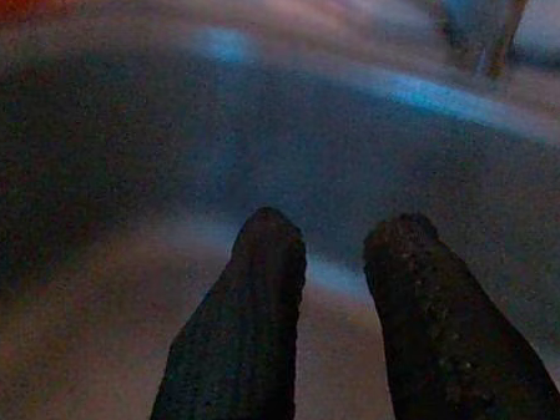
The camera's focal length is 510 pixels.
(1) Compare the depth of the point at (459, 46) and the point at (67, 308). Which is farther?
Solution: the point at (67, 308)
(2) Where along the depth axis is the point at (304, 106), counting from the camera?
Solution: 32.1 cm
(3) Could you work out the distance between the point at (459, 46) and the point at (304, 106)?
Solution: 10.4 cm
(4) Can you tell if the point at (0, 41) is more than 10 cm away from the camera? Write 1 for yes and 0 for no.
Solution: 1
(5) How far is the point at (498, 126) from where the picture was taken?
Solution: 28.3 cm
